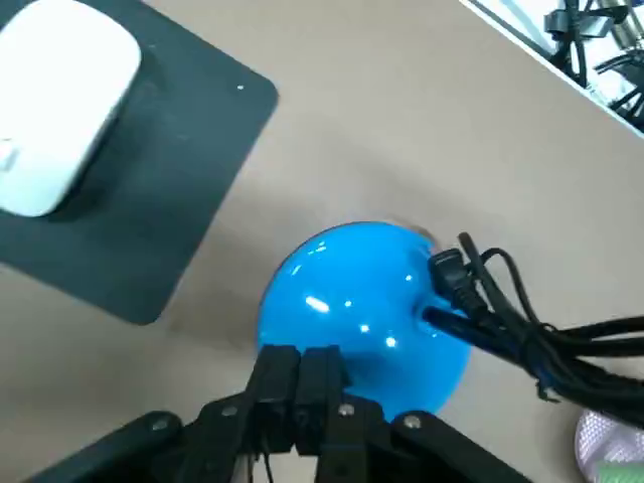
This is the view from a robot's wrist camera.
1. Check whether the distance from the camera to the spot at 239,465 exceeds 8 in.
No.
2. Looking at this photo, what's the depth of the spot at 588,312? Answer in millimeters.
283 mm.
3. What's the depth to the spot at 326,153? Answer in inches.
9 in.
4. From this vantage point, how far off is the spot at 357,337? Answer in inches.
10 in.
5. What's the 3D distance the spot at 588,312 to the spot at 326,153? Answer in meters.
0.22 m.
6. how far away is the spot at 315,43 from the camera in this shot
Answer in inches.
9 in.
